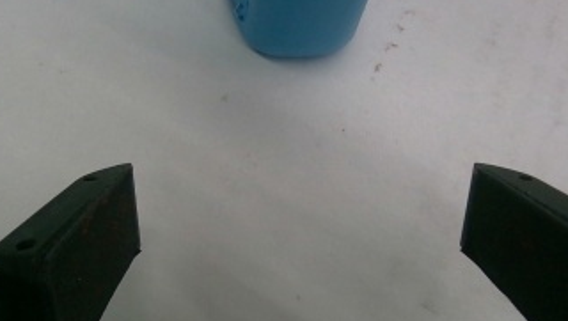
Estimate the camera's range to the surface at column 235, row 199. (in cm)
approx. 12.3 cm
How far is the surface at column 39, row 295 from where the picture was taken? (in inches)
approx. 2.2 in
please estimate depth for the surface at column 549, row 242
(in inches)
approx. 2.9 in
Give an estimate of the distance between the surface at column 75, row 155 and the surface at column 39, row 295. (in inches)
approx. 3.0 in
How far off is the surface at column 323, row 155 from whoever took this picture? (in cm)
approx. 13.0 cm
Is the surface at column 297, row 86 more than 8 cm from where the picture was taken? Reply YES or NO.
YES
